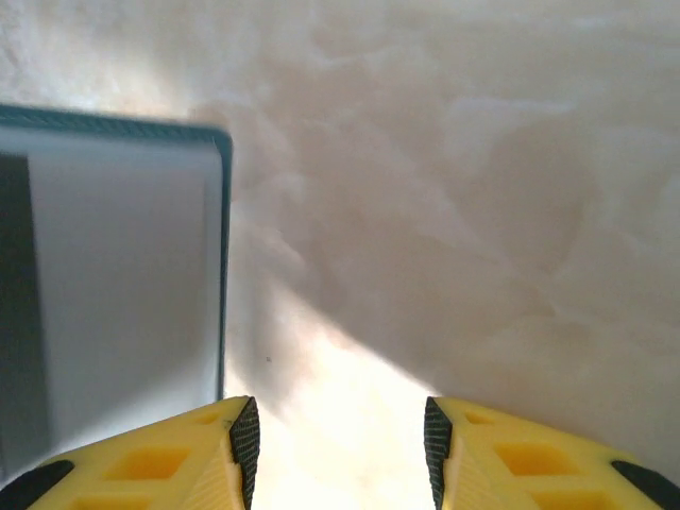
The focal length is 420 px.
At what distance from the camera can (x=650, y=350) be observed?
6.6 centimetres

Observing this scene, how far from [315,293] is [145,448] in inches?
2.23

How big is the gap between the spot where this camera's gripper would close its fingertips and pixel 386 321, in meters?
0.024

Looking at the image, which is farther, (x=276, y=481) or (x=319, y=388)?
(x=276, y=481)

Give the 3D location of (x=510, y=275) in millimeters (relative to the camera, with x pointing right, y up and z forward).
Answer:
(32, -3, 79)

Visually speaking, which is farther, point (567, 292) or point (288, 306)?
point (288, 306)

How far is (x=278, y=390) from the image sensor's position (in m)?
0.135

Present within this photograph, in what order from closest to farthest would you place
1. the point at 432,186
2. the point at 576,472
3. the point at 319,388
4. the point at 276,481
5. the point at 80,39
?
the point at 576,472 < the point at 432,186 < the point at 319,388 < the point at 276,481 < the point at 80,39

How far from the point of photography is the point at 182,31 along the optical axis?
13.1 centimetres

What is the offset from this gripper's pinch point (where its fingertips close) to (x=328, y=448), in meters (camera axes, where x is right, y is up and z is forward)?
(-0.004, -0.021, 0.031)

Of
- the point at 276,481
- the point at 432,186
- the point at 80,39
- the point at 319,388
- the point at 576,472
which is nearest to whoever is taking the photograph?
the point at 576,472

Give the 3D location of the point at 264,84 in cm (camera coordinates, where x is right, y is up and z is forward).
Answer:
(-2.0, 4.7, 11.2)

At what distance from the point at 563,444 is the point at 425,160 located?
0.187ft

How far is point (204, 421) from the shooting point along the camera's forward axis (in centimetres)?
7.9

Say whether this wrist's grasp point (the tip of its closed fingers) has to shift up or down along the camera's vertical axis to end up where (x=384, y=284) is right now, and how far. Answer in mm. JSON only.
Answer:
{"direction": "up", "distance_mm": 30}

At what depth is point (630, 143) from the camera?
6.2 centimetres

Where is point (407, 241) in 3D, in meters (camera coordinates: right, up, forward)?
(0.015, 0.004, 0.092)

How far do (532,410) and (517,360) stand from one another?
10mm

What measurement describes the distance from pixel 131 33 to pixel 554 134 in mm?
153

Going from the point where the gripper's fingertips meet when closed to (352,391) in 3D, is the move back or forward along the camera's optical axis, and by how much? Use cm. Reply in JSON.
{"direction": "forward", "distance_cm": 2.0}

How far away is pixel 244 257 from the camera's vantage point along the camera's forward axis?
0.436 feet

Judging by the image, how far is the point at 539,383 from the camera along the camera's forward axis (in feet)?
0.259

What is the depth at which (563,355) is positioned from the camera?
75 millimetres

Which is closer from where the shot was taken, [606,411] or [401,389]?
[606,411]

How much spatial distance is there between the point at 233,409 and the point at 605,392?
0.068 m

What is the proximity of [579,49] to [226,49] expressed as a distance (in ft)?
0.304

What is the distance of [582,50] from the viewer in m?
0.064
